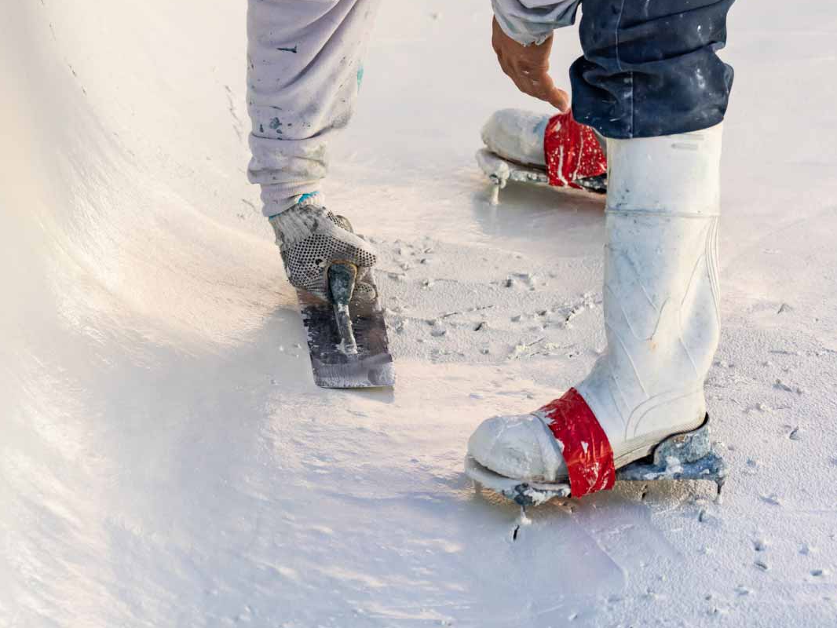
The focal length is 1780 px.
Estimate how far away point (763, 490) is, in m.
1.855
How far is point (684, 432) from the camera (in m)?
1.832
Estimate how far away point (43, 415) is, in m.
1.942
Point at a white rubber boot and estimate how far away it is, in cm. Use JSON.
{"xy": [641, 312], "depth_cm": 180.9}
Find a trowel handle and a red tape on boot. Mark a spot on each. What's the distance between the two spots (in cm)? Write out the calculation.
Trowel handle: at (342, 302), depth ≈ 219.8 cm
Red tape on boot: at (581, 443), depth ≈ 181.3 cm
Gap in the image plane ≈ 26.8 cm
Depth gap = 219.8 - 181.3 = 38.5 cm
Distance = √(gap in the image plane² + depth gap²) = √(26.8² + 38.5²) = 46.9 cm
